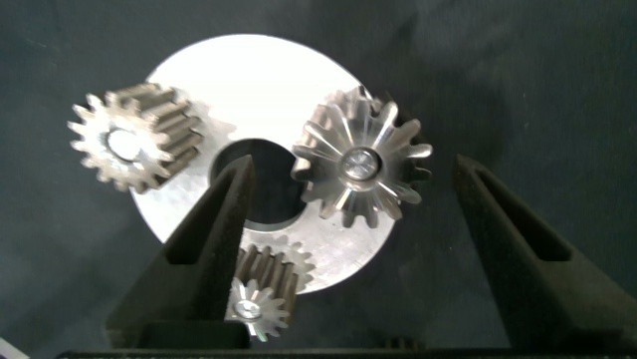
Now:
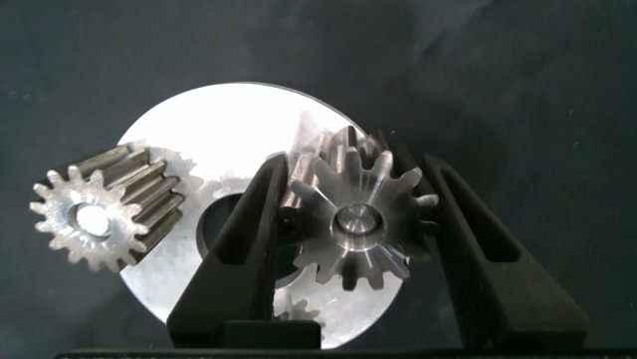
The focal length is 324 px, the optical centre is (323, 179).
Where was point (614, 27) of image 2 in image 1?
[560, 25]
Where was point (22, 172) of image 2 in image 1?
[39, 118]
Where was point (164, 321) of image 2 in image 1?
hidden
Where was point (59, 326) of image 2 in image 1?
[67, 259]
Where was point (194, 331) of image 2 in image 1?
on the gripper
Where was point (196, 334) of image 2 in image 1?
on the gripper
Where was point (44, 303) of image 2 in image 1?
[55, 238]
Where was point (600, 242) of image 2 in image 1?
[540, 215]
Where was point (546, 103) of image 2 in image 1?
[500, 88]
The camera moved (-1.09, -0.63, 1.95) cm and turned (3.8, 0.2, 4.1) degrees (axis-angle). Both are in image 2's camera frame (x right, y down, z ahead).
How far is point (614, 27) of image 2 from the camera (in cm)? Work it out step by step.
Same point in image 1: (560, 25)
Lens distortion: small
With the camera's turn undone = (560, 25) rotated by (-3.8, -0.2, -4.1) degrees = (541, 35)
Disparity in x = 541 - 614 = -73 px
Pixels from centre = 541 - 323 = 218 px
Depth = (focal length · move right - pixels from centre · move ahead) / disparity = (324 · (-1.09) - 218 · 1.95) / (-73) = (-353.16 - 425.1) / (-73) = -778.26 / (-73) = 10.7 cm
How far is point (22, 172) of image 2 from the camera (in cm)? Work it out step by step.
Same point in image 1: (39, 118)
Lens distortion: small
With the camera's turn undone = (39, 118) rotated by (-3.8, -0.2, -4.1) degrees = (36, 160)
Disparity in x = 36 - 22 = 14 px
Pixels from centre = 36 - 323 = -287 px
Depth = (focal length · move right - pixels from centre · move ahead) / disparity = (324 · (-1.09) - (-287) · 1.95) / 14 = (-353.16 - (-559.65)) / 14 = 206.49 / 14 = 14.7 cm
